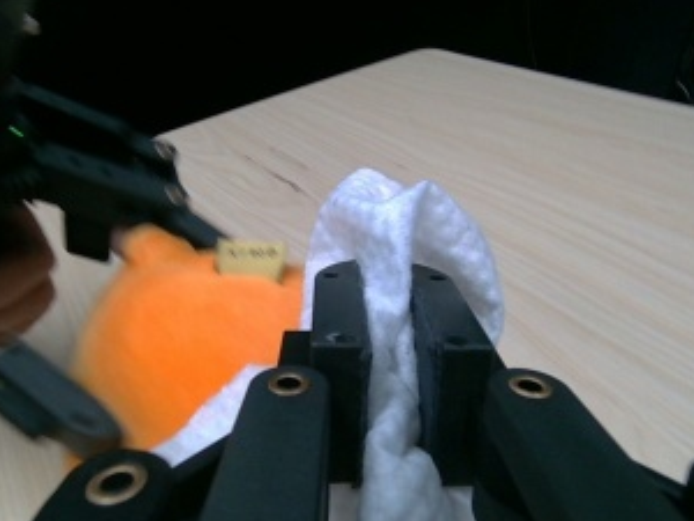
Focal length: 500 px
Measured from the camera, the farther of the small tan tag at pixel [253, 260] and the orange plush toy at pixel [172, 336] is the small tan tag.
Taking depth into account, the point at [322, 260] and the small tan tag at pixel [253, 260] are 1.2 inches apart.
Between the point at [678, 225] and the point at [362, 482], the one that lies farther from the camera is the point at [678, 225].
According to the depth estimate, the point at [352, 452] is 3.0 inches from the camera.
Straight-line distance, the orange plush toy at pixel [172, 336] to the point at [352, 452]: 2.3 inches.
